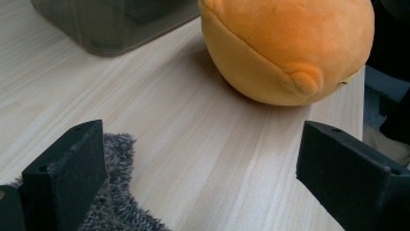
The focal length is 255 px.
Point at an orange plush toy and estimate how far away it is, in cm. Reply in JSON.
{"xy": [287, 36], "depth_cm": 16.6}
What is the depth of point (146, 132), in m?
0.192
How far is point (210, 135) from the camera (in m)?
0.201
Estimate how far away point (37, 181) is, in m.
0.062
